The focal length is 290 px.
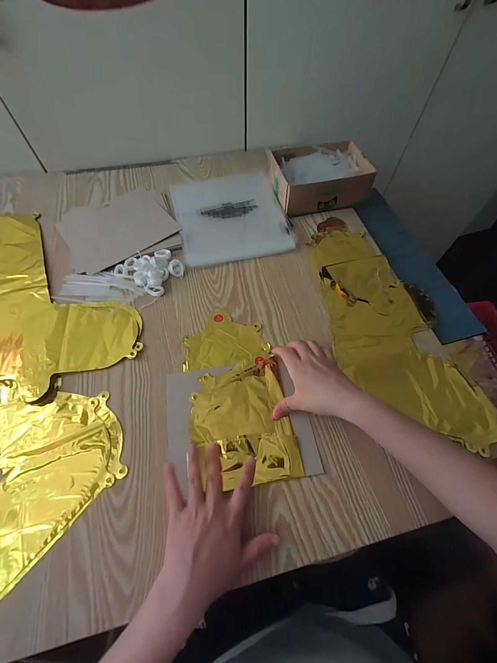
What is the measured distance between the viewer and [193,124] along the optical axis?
0.69 m

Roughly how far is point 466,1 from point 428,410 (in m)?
0.81

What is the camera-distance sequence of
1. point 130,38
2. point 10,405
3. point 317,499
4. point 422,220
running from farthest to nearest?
point 422,220
point 130,38
point 10,405
point 317,499

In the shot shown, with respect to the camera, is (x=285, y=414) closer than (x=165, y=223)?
Yes

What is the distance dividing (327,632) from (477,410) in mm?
339

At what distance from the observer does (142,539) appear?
0.34m

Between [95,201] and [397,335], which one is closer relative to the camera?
[397,335]

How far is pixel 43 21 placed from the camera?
48.5 cm

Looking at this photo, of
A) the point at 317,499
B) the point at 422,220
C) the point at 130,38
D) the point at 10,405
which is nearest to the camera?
the point at 317,499

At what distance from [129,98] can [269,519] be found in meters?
0.81

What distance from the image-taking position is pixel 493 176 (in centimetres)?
106.9

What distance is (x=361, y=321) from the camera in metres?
0.48

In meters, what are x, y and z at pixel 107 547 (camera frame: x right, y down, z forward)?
(-0.161, 0.246, 0.334)

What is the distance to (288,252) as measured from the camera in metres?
0.56

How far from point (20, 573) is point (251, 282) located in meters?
0.48

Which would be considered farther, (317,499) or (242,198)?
(242,198)

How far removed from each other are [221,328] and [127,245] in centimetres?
25.7

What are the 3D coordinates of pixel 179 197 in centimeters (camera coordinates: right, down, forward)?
(-14.3, -27.9, 60.9)

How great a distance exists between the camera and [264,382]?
428 mm

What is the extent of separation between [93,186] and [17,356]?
414mm

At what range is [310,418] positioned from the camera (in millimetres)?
408

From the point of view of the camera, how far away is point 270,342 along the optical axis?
1.520 feet

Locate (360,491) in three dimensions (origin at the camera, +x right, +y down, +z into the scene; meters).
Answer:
(0.140, 0.200, 0.366)
